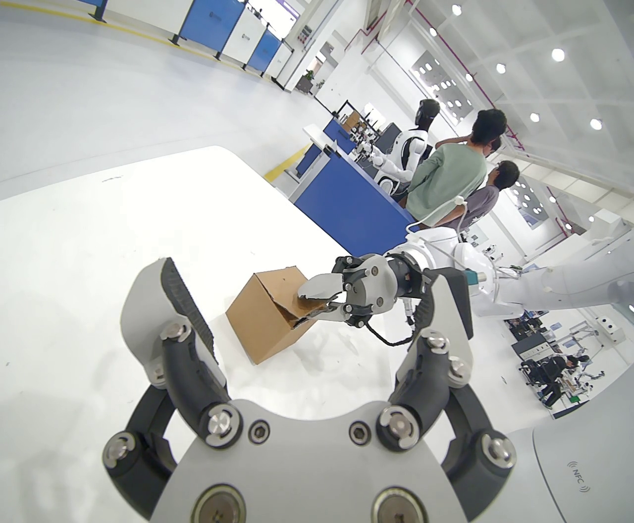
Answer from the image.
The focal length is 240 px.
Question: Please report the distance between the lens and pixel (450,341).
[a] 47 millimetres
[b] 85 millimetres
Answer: [b] 85 millimetres

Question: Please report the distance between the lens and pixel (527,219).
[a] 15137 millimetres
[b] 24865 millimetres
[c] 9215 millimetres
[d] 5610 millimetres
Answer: [d] 5610 millimetres

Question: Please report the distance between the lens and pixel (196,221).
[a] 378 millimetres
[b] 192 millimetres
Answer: [a] 378 millimetres

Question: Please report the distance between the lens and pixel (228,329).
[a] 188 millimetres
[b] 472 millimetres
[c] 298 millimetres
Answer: [c] 298 millimetres

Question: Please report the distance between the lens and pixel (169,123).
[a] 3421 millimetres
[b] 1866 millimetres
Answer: [b] 1866 millimetres

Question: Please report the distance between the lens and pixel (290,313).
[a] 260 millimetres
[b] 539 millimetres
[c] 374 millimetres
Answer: [a] 260 millimetres

